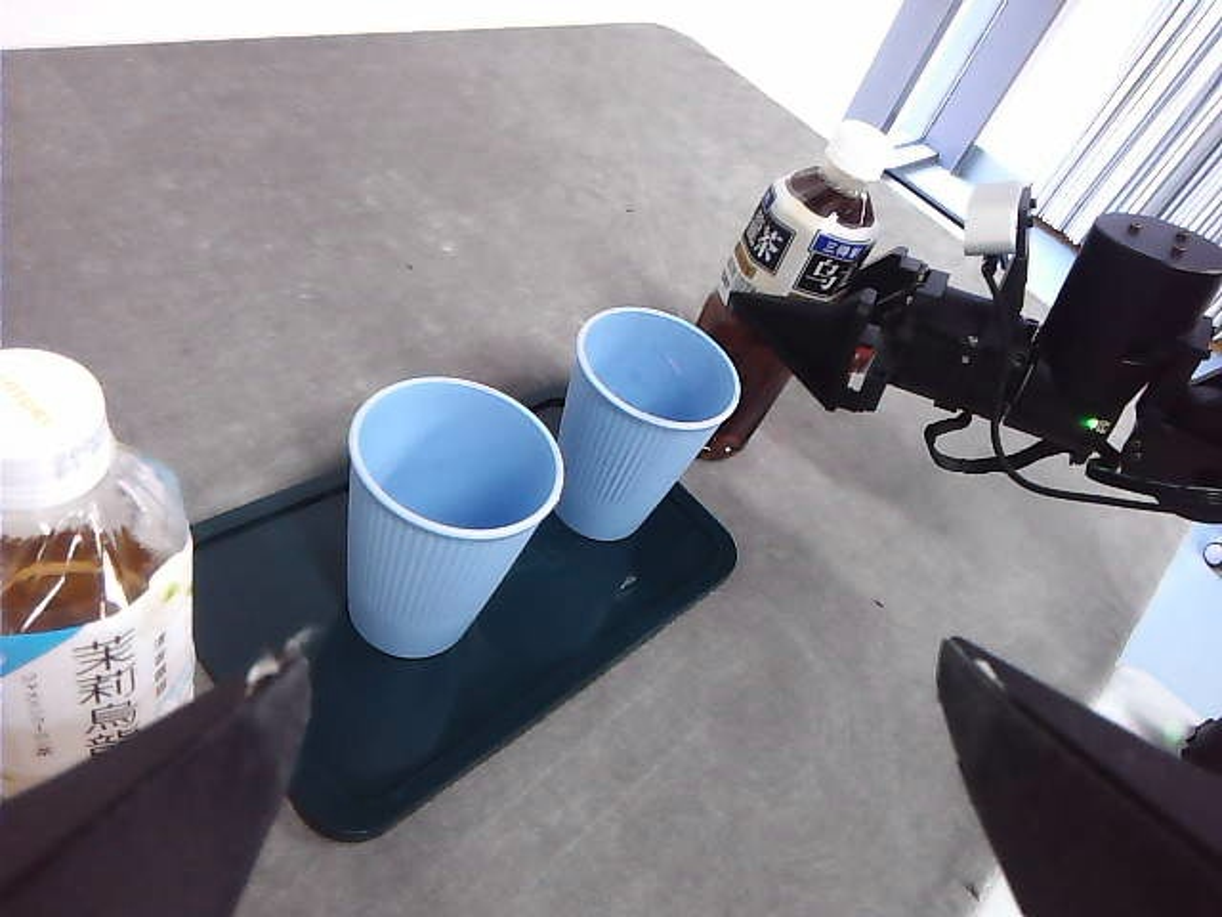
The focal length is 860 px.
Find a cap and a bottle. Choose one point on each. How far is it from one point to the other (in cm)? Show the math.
Cap: pixel (58, 444), depth ≈ 17.0 cm
Bottle: pixel (808, 237), depth ≈ 43.8 cm
Difference across the image ≈ 23.0 cm
Depth difference = 43.8 - 17.0 = 26.8 cm
Straight-line distance = √(difference across the image² + depth difference²) = √(23.0² + 26.8²) = 35.3 cm
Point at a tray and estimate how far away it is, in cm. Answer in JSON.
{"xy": [401, 726], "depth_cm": 36.8}
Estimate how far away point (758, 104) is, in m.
1.001
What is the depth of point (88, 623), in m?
0.188
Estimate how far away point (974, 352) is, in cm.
41.7
